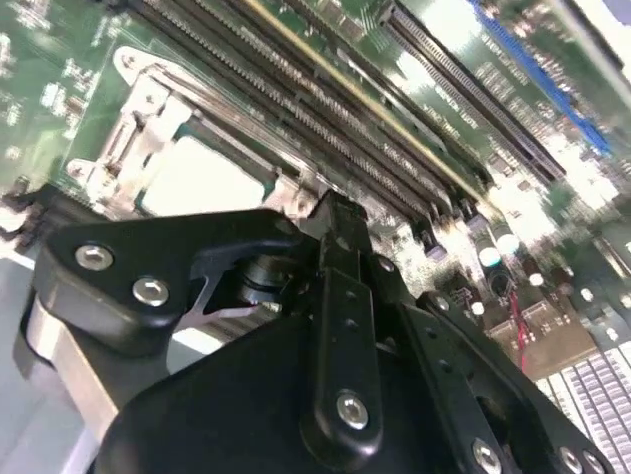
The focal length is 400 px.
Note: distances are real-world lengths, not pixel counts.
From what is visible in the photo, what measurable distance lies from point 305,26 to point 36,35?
95 mm

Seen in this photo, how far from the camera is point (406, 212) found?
170mm

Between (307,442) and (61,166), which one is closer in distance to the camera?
(307,442)

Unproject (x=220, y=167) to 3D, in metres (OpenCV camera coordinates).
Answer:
(-0.037, -0.027, 0.156)

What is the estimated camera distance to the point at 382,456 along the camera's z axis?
66 millimetres

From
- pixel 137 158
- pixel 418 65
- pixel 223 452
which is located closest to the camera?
pixel 223 452

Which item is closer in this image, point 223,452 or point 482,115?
point 223,452

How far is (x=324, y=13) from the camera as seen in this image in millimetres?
126

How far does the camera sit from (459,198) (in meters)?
0.158

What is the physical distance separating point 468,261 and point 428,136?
0.069 m

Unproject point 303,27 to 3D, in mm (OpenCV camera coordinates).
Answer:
(-4, -68, 128)

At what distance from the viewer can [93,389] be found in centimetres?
6.6

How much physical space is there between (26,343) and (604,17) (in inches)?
4.66

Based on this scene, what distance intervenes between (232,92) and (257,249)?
69 mm

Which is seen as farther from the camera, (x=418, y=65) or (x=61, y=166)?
(x=61, y=166)

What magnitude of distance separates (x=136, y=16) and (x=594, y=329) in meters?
0.217

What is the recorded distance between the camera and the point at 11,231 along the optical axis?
0.170 meters

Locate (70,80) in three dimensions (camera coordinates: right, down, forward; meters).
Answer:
(-0.092, -0.059, 0.146)

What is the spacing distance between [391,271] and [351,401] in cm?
6.7

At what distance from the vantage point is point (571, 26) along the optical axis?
2.48 inches

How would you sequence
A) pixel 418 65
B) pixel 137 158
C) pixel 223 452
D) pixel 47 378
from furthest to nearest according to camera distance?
pixel 137 158 > pixel 418 65 > pixel 47 378 > pixel 223 452

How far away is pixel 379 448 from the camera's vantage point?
0.206 feet

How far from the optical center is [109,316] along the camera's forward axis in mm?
67
